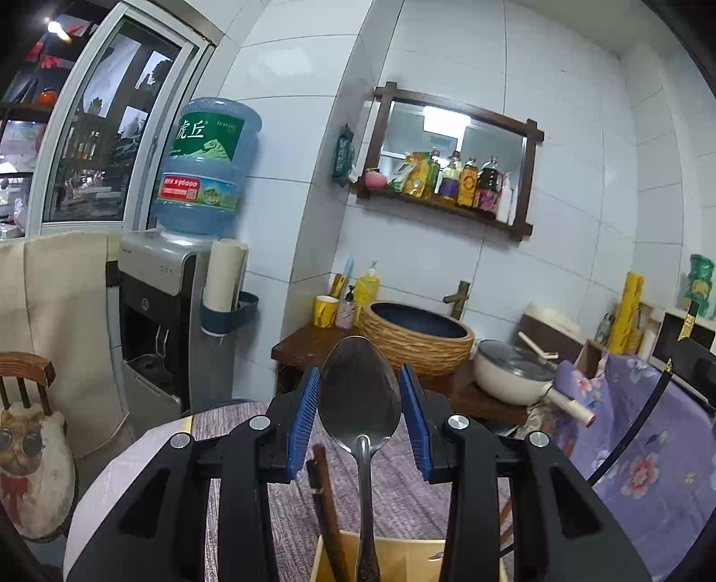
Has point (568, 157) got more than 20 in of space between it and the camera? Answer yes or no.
Yes
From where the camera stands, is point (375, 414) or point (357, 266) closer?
Closer: point (375, 414)
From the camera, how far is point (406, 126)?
I'd estimate 39.3 in.
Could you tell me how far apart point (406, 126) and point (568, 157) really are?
Just about 30.6 in.
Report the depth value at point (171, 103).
22.2 in.
